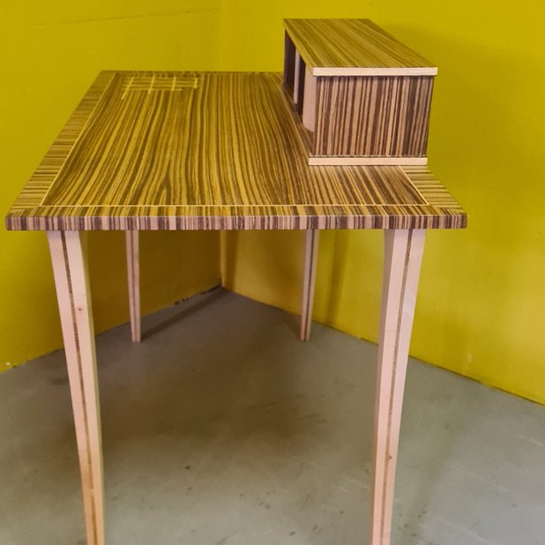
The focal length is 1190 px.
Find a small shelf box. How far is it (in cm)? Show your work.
Position in the image: (357, 93)
Endpoints: (290, 18), (421, 163)
Apparent size = √((421 − 290)² + (163 − 18)²) = 195 px
Actual size ≈ 32.5 cm
Depth = focal length × actual size ÷ apparent size = 1190 × 32.5 ÷ 195 = 198.3 cm
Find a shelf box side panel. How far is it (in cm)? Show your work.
Position in the image: (372, 116)
Endpoints: (316, 121), (429, 112)
Apparent size = √((429 − 316)² + (121 − 112)²) = 113 px
Actual size ≈ 18.7 cm
Depth = focal length × actual size ÷ apparent size = 1190 × 18.7 ÷ 113 = 196.9 cm
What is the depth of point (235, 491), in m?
2.50
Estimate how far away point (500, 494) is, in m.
2.51
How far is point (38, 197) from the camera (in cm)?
185.0
